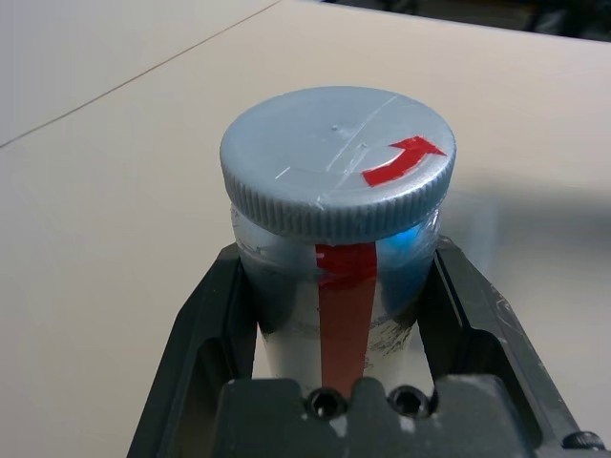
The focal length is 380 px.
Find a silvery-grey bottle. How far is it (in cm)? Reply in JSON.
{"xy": [338, 172], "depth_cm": 7.5}
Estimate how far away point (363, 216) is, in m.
0.071
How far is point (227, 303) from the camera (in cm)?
8.8
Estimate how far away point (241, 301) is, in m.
0.095
